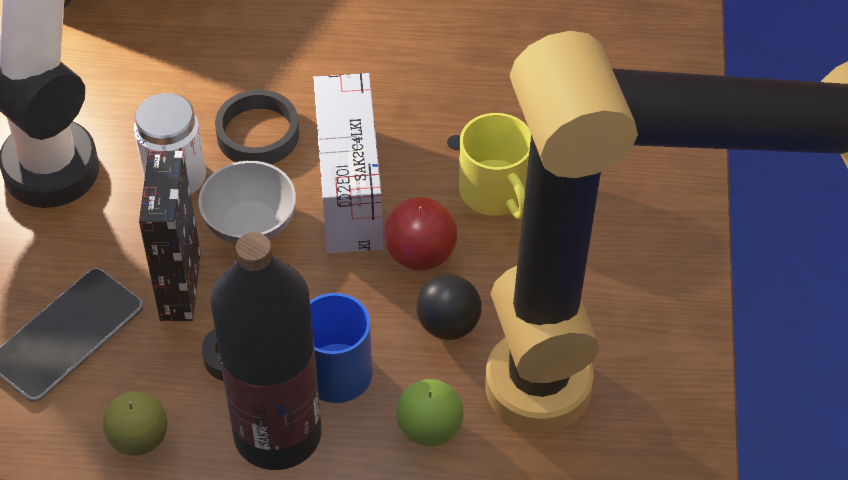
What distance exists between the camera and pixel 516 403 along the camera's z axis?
1.797m

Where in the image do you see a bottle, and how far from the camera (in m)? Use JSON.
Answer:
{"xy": [267, 356], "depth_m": 1.630}

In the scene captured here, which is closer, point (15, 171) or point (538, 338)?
point (538, 338)

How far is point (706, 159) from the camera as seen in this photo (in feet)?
6.642

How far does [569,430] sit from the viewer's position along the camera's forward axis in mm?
1819

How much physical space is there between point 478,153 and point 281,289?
0.467 metres

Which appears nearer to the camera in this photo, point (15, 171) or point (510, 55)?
point (15, 171)

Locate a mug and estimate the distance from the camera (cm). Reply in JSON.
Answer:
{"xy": [338, 333], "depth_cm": 186.1}

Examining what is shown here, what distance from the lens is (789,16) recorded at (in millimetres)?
3043

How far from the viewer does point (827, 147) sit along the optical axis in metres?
1.613

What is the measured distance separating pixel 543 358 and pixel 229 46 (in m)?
0.628

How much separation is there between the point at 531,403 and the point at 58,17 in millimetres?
607

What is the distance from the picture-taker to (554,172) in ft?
4.890

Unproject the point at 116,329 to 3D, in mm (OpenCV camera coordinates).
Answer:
(-316, 92, 1884)

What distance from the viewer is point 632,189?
2000 mm

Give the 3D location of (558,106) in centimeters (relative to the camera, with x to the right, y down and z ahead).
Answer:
(10.7, -10.6, 145.4)

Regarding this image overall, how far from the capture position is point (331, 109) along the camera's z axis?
6.367 ft

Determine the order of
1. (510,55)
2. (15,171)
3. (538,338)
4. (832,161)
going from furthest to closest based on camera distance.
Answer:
(832,161)
(510,55)
(15,171)
(538,338)

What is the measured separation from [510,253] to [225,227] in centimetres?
30.7
